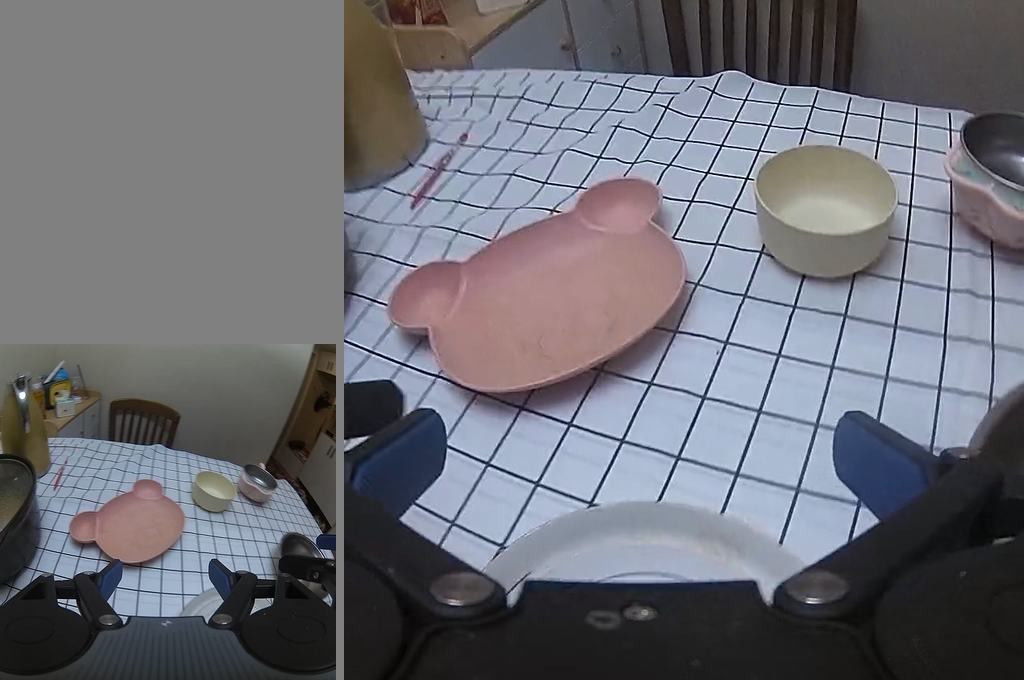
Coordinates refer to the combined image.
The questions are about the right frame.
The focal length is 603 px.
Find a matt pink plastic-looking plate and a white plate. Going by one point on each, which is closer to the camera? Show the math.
Matt pink plastic-looking plate: at (546, 287), depth ≈ 47.5 cm
White plate: at (647, 541), depth ≈ 30.9 cm
Depths: 30.9 < 47.5
Closer: white plate
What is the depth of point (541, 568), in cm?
30.0
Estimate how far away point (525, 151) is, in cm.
63.1
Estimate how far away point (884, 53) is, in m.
1.156
